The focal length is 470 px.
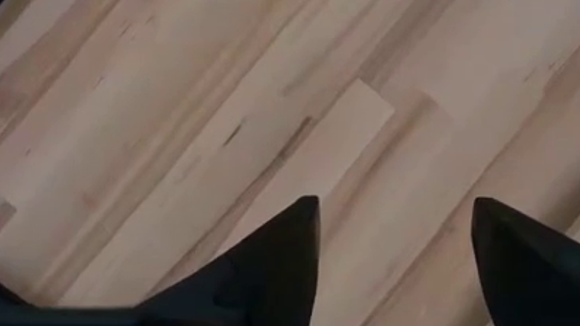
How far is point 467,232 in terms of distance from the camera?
1.290 ft

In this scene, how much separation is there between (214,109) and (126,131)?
0.072 m

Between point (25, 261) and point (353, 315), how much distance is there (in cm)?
26.8

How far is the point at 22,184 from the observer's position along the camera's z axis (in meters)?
0.406

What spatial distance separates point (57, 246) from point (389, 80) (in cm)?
30.0

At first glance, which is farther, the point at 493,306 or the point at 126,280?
the point at 126,280

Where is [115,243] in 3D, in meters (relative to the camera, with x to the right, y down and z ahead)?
(-0.138, 0.065, 0.407)

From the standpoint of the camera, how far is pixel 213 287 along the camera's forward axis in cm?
6.7

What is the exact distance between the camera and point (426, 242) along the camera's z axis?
1.298ft

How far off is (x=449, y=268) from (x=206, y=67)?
265mm

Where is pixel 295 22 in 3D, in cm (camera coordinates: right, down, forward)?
(0.5, -11.5, 38.5)

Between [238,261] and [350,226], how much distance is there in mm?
331

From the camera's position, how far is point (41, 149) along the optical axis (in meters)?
0.403

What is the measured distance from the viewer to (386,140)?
1.278ft

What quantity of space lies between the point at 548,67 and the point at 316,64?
0.201 meters

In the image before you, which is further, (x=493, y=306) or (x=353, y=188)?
(x=353, y=188)

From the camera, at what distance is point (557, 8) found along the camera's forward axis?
1.221 feet

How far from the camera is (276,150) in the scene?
1.296 feet

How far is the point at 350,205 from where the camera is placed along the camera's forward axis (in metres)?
0.396

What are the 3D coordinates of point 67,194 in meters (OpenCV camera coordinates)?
(-0.174, 0.024, 0.406)
